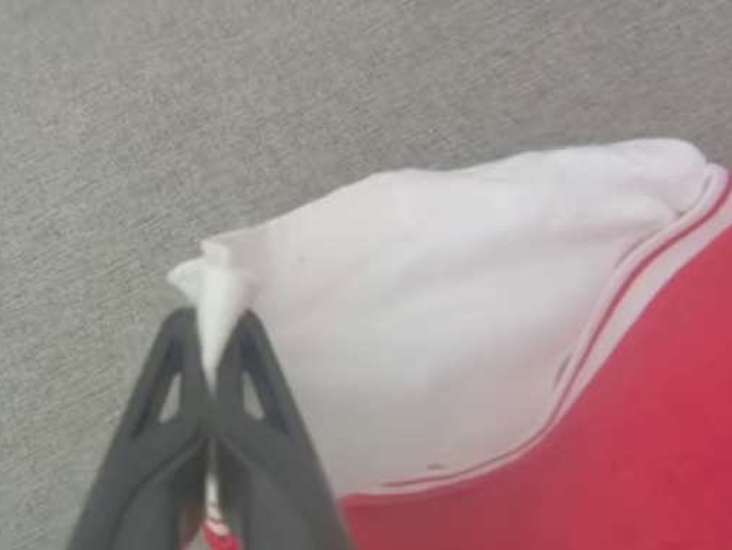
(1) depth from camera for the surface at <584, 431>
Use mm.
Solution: Approx. 203 millimeters
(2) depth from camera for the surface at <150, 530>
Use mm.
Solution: Approx. 65 millimeters
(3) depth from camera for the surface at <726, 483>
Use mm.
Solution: Approx. 201 millimeters
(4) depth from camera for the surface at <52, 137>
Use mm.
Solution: Approx. 244 millimeters
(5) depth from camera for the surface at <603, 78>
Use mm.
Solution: Approx. 241 millimeters
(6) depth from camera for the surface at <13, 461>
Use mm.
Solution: Approx. 205 millimeters
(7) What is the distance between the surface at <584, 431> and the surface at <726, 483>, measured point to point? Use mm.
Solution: Approx. 37 millimeters
